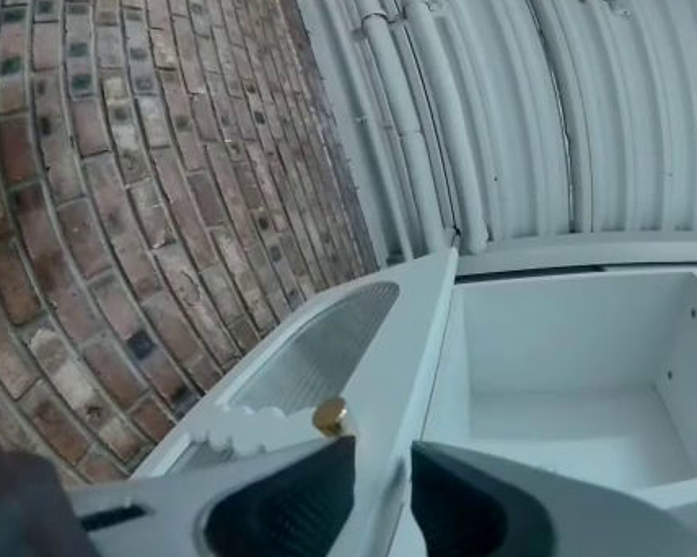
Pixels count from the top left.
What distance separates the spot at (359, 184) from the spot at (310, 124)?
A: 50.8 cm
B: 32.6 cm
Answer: B
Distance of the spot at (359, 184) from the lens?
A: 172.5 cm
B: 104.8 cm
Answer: B
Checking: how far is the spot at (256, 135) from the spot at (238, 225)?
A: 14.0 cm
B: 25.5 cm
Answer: B
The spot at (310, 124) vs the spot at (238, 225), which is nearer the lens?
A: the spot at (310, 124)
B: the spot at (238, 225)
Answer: B
